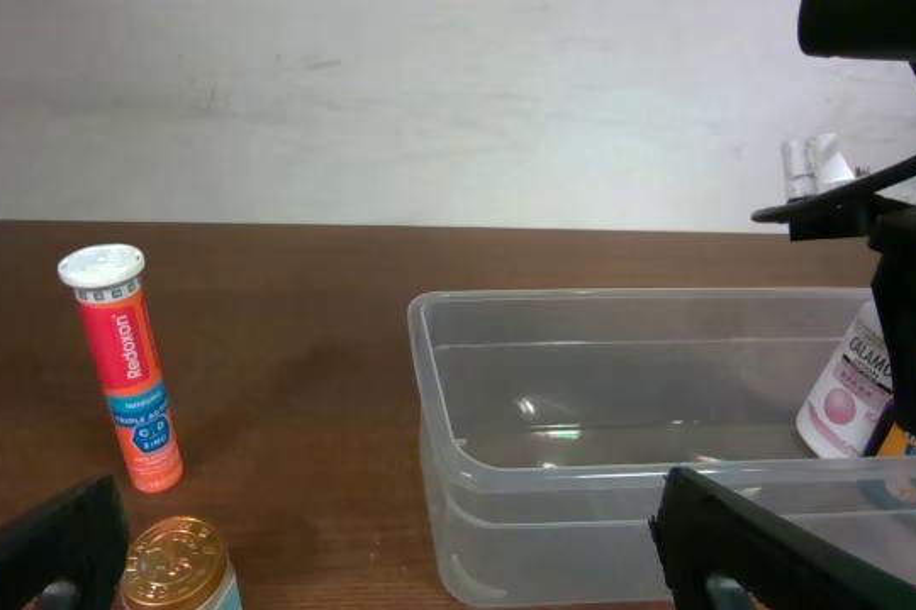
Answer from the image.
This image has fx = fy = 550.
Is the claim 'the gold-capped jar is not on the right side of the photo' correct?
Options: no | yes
yes

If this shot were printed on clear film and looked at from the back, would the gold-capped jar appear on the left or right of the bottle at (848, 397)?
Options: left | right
right

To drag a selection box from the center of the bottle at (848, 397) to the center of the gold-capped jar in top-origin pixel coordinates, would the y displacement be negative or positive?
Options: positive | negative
positive

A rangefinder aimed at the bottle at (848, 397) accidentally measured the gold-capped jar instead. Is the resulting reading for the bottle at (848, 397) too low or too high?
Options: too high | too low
too low

